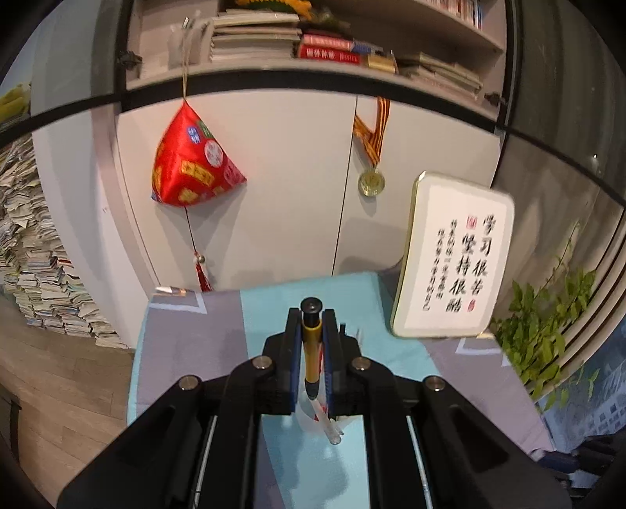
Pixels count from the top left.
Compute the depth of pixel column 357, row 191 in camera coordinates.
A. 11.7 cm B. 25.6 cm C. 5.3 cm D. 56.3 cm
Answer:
D. 56.3 cm
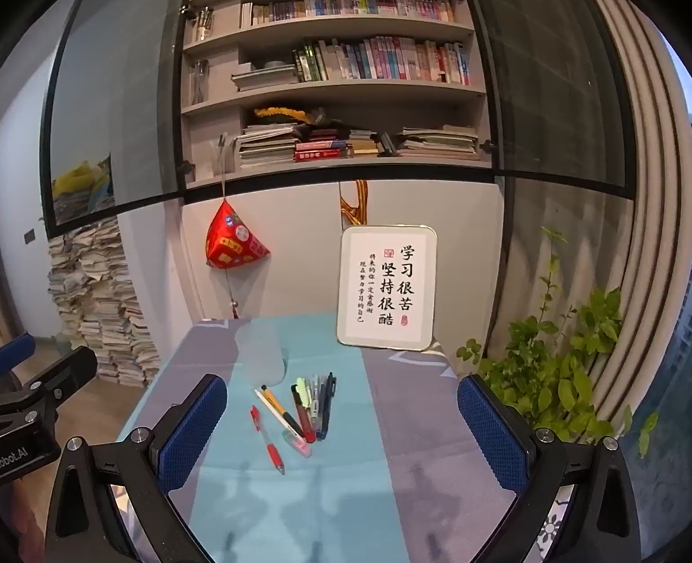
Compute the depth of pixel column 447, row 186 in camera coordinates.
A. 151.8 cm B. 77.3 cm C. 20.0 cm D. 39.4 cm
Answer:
B. 77.3 cm
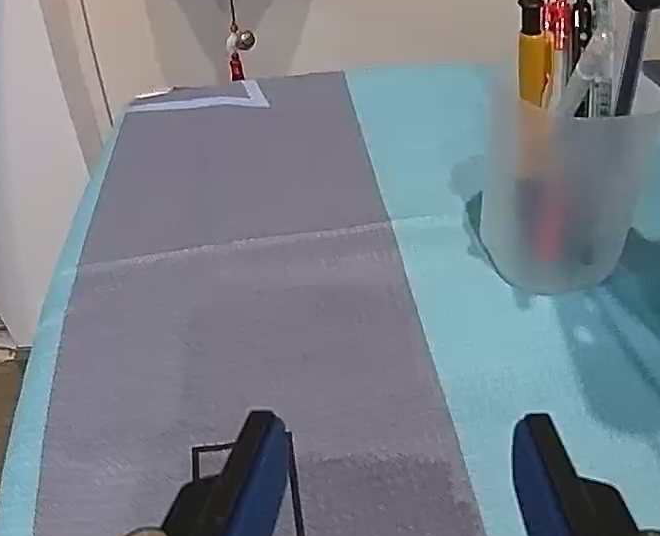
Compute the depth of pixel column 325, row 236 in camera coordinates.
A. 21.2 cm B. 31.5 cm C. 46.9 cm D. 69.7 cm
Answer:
B. 31.5 cm
